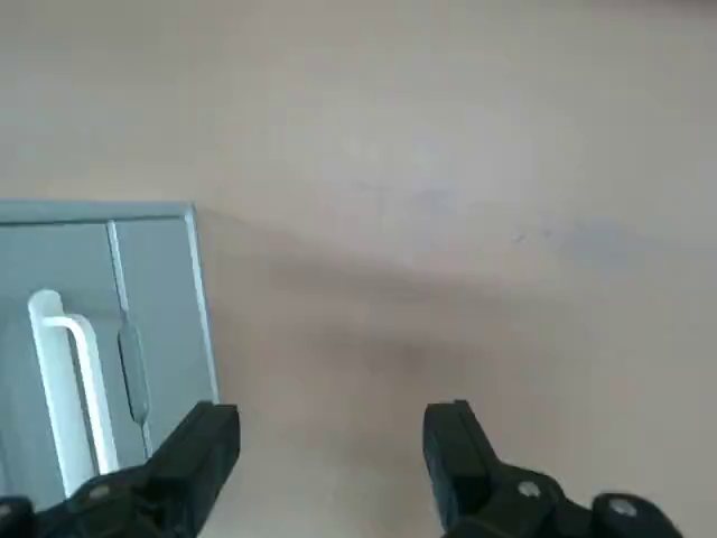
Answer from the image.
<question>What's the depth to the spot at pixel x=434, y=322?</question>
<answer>approximately 57.1 centimeters</answer>
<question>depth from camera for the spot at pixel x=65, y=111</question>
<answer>approximately 57.6 centimeters</answer>
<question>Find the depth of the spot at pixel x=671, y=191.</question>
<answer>approximately 52.0 centimeters</answer>
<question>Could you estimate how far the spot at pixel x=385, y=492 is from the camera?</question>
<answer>approximately 61.4 centimeters</answer>
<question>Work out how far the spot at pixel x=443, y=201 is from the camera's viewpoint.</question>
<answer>approximately 54.7 centimeters</answer>
